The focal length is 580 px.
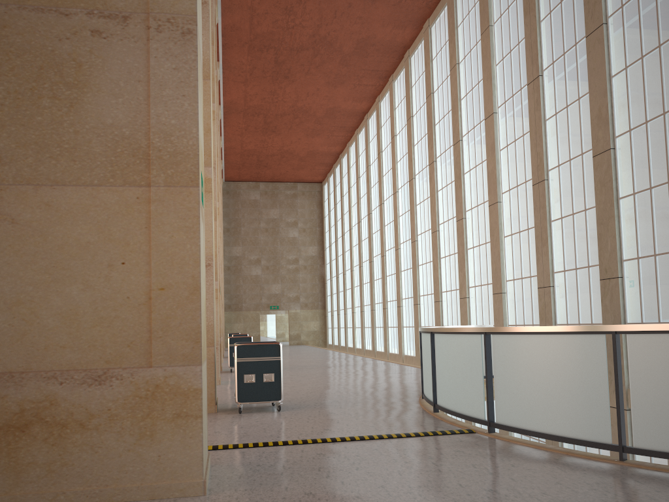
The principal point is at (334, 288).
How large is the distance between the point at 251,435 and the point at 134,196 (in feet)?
16.7

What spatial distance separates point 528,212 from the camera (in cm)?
2026

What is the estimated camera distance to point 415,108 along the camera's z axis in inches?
1263

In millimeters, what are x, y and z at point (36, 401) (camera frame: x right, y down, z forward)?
(-3229, 1216, 6274)

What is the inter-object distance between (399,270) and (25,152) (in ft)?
96.8

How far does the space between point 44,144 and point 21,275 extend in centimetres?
149

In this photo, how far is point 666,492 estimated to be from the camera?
612cm

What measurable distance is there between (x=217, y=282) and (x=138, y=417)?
530 inches

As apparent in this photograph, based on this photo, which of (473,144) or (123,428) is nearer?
(123,428)

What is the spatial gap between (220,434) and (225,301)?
50.4 meters

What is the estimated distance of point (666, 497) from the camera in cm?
596

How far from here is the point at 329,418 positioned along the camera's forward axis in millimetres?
11678

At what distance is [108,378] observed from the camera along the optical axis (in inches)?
253

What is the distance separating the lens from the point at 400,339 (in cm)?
3508

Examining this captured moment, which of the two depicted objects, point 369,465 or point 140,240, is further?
point 369,465

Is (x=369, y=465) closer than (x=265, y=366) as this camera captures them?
Yes

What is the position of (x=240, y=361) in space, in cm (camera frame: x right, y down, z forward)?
(-208, 160, 1273)

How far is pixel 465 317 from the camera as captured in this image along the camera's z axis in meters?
25.4

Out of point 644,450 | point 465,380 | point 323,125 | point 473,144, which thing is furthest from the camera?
point 323,125

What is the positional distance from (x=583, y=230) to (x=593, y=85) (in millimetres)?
4085

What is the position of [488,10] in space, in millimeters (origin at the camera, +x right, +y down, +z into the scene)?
(6049, -10931, 22731)

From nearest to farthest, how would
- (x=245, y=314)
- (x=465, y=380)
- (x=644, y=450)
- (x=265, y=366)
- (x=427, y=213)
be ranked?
(x=644, y=450)
(x=465, y=380)
(x=265, y=366)
(x=427, y=213)
(x=245, y=314)

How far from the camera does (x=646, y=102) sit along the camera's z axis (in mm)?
14498
